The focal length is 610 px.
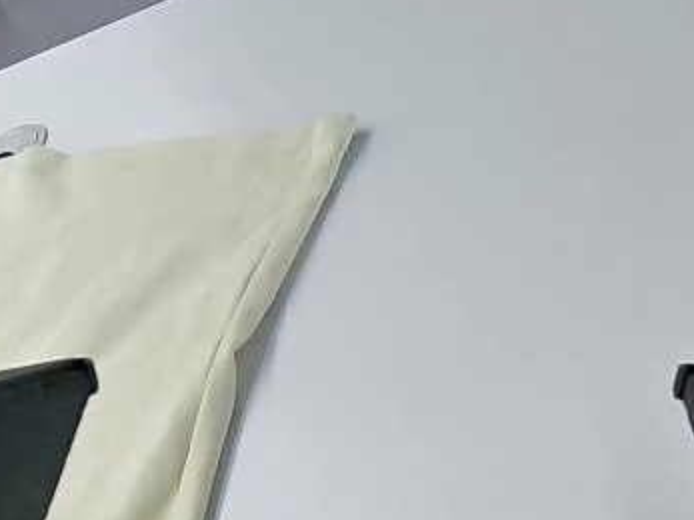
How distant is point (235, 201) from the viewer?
0.307 metres

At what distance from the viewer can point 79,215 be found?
1.146 feet

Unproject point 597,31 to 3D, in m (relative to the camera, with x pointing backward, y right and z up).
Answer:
(-0.293, 0.117, 0.106)

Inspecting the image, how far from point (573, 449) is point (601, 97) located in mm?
163

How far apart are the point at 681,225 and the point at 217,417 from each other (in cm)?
17.9

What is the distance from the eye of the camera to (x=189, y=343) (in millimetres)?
253

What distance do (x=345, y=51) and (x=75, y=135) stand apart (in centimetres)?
18.3

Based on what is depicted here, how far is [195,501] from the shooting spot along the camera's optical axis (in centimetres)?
20.0

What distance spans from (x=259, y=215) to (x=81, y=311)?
3.73 inches

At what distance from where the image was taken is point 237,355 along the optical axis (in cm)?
24.1

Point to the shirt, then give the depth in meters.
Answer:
(53, 283), 0.318 meters

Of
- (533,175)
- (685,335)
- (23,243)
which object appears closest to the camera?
(685,335)

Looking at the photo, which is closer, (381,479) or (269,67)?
(381,479)

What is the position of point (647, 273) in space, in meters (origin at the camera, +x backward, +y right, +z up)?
(-0.199, 0.101, -0.004)

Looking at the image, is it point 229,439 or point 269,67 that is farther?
point 269,67

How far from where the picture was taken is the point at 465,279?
0.226 meters

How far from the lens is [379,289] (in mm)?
238

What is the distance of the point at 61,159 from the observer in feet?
1.293
